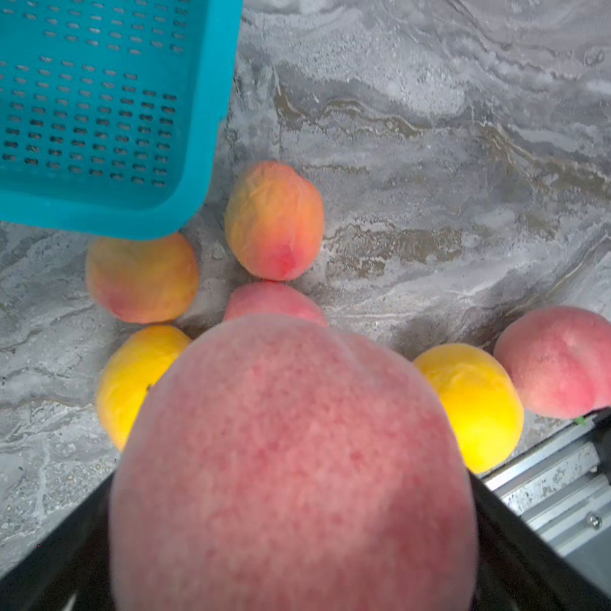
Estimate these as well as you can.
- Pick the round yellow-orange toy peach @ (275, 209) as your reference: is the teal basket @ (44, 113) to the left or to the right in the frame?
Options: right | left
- left
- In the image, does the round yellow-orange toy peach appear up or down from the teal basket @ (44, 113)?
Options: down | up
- down
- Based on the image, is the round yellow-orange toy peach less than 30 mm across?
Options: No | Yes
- No
